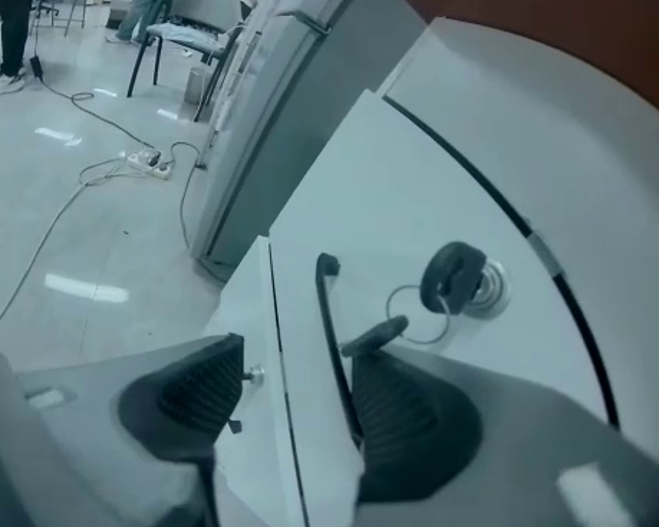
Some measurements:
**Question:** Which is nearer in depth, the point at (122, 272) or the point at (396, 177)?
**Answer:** the point at (396, 177)

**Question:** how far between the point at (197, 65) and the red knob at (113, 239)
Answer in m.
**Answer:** I can't tell, because I don't see any red knob.

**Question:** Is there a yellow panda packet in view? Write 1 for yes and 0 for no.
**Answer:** 0

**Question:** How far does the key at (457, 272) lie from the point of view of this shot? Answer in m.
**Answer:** approximately 0.074m

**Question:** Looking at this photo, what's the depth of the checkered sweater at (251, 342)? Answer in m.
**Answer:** I don't see the checkered sweater anywhere in the frame.

